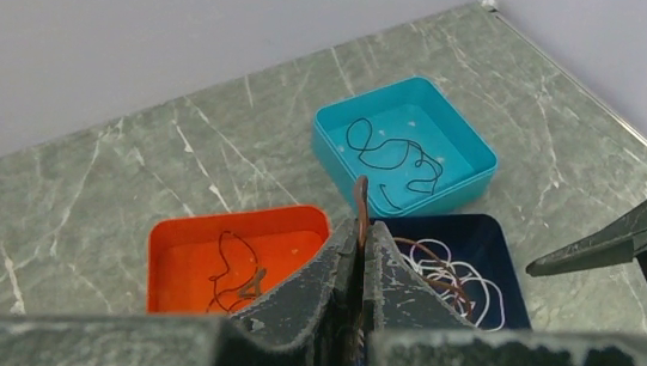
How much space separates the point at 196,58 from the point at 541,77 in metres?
0.548

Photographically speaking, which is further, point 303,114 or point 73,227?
point 303,114

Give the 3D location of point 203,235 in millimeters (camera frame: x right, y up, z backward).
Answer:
(-129, -57, -593)

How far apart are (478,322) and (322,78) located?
0.424m

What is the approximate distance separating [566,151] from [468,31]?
0.946 ft

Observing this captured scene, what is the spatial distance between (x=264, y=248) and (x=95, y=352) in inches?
22.70

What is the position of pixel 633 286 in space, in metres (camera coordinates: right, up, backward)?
(0.387, -0.130, -0.604)

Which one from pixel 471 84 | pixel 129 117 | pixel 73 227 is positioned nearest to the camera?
pixel 73 227

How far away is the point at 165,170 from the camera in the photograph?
66.7 centimetres

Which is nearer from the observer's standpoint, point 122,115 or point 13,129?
point 13,129

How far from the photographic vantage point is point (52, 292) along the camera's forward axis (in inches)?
22.37

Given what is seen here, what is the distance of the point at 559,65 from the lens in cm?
85.0

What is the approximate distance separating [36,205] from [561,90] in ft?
2.500

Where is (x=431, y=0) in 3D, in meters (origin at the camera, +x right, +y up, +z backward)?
(0.190, 0.321, -0.881)

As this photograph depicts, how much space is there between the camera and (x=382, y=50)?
0.835m

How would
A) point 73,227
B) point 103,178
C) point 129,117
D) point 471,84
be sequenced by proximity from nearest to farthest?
point 73,227 < point 103,178 < point 129,117 < point 471,84

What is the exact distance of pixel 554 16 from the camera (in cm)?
87.4

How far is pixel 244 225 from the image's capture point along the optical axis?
0.589 metres

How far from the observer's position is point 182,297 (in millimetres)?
567

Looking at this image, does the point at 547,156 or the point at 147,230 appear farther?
the point at 547,156

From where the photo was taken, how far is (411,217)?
0.579 meters

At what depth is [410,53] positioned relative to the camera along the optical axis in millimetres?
838

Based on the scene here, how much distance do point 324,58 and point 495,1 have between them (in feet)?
1.317
